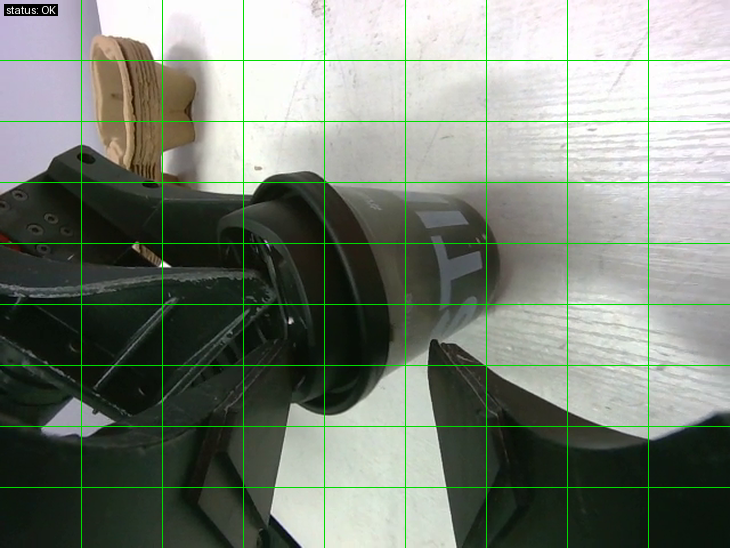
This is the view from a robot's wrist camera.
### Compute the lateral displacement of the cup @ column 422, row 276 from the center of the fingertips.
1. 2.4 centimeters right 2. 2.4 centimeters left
1

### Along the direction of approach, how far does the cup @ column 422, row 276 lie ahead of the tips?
1.9 centimeters.

